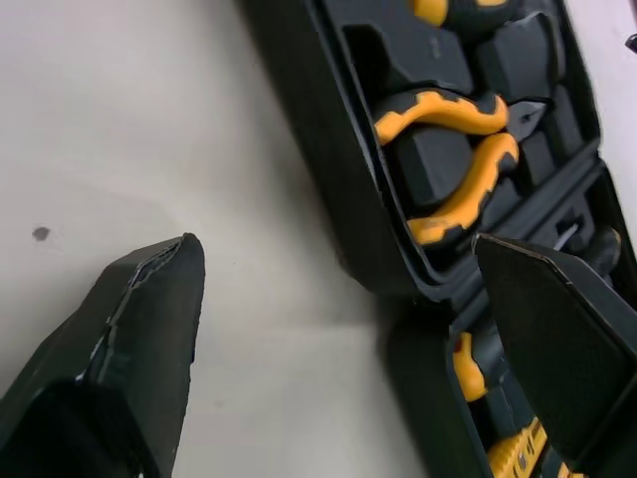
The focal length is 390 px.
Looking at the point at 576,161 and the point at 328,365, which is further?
the point at 576,161

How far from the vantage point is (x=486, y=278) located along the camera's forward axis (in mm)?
95

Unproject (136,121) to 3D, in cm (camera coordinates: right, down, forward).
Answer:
(-4.3, -2.7, 9.1)

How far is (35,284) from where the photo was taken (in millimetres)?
76

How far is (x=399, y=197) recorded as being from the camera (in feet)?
0.402

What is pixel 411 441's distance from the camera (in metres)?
0.133

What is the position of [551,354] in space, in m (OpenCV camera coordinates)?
(0.042, 0.021, 0.070)

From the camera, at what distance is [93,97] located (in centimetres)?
8.6

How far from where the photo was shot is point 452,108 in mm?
128

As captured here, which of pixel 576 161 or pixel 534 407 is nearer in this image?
pixel 534 407

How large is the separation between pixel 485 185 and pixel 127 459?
4.92 inches

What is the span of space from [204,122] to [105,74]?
0.079 feet

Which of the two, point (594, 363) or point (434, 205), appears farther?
point (434, 205)

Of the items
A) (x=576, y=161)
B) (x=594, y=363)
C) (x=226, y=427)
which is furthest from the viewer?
(x=576, y=161)

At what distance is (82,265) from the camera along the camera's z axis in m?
0.081

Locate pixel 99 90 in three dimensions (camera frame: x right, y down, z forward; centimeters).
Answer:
(-5.0, -3.3, 8.7)

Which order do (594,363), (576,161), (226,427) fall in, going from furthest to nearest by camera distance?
(576,161) > (226,427) > (594,363)

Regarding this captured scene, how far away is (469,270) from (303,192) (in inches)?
2.24

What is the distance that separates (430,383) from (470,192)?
2.46 inches

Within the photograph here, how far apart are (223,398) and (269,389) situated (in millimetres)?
13

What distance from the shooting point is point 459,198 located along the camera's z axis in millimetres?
127

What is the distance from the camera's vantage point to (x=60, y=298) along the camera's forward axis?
3.07 inches

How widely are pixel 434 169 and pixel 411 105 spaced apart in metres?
0.021
